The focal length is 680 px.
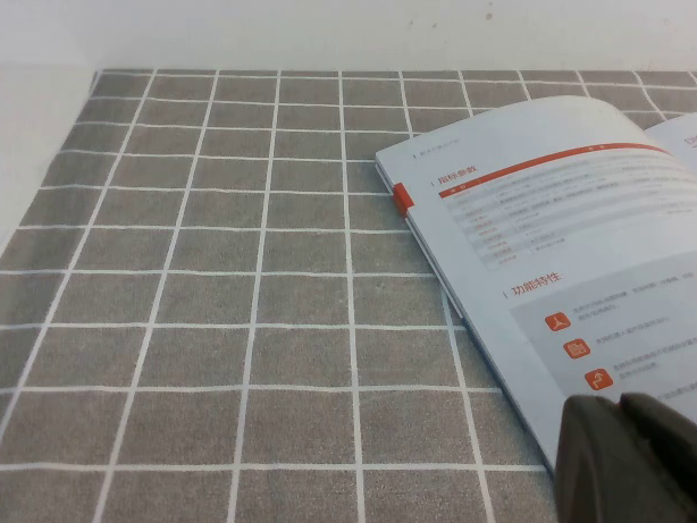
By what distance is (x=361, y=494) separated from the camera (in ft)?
0.92

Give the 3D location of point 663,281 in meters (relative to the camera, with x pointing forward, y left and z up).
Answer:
(0.373, -0.170, -0.011)

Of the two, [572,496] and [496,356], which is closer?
[572,496]

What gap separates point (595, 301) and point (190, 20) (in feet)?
1.28

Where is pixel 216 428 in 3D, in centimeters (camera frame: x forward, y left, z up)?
(30.3, 5.9, -7.4)

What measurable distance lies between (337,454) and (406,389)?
1.91 inches

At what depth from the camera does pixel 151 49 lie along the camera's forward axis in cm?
57.7

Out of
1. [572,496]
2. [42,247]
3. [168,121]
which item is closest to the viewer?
[572,496]

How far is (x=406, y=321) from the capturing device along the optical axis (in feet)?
1.18

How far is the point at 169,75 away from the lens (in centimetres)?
57.7

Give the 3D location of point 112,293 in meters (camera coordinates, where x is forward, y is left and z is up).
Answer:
(0.370, 0.127, -0.017)

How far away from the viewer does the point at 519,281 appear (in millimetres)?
379

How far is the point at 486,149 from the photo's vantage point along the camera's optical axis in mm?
476

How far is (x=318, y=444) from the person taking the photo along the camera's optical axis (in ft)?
0.98

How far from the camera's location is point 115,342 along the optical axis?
13.49 inches

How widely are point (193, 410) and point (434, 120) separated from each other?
0.31m

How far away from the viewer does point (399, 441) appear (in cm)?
30.0

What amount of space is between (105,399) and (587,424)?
0.26 metres

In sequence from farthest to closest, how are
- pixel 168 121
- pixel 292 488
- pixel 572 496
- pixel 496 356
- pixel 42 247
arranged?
pixel 168 121 → pixel 42 247 → pixel 496 356 → pixel 292 488 → pixel 572 496

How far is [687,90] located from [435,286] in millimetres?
343

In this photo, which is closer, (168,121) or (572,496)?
(572,496)

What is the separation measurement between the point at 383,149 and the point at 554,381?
0.22 meters
